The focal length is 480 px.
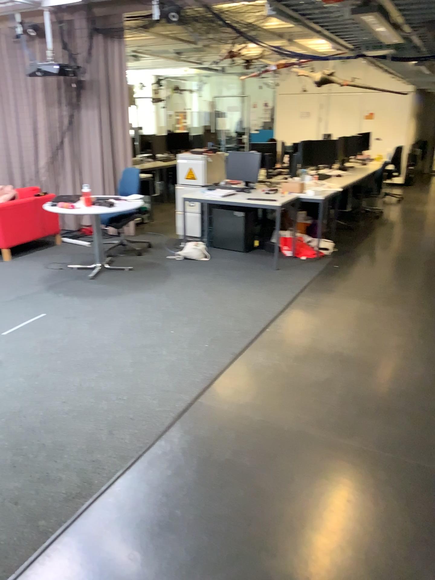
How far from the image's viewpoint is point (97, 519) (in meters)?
1.98

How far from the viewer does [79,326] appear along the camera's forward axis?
12.4 feet

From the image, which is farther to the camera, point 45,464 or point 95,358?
point 95,358

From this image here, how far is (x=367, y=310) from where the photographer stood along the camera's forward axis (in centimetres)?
409

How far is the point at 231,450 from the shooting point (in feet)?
7.86

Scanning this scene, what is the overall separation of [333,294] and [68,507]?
3065mm

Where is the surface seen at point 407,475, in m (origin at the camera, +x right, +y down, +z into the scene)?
(0.88, 0.89, 2.22)

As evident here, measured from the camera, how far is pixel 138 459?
231 cm

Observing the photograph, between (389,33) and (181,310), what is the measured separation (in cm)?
260

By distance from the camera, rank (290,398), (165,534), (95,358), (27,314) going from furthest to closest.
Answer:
(27,314), (95,358), (290,398), (165,534)

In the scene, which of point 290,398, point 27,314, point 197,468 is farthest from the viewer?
point 27,314

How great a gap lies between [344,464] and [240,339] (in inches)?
55.6

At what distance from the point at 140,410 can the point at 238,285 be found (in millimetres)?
2175

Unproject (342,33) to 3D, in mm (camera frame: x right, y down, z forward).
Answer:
(942, -1873, 3613)

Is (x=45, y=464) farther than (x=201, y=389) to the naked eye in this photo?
No

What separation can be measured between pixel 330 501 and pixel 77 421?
4.48ft

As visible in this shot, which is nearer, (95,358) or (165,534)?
(165,534)

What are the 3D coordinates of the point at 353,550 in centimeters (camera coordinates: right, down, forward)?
(52, 102, 184)

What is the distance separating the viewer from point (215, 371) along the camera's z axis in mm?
3129

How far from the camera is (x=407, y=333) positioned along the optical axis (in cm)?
368

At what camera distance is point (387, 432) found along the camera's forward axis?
2.52 m

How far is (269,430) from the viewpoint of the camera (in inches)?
100

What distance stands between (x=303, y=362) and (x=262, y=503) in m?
1.31
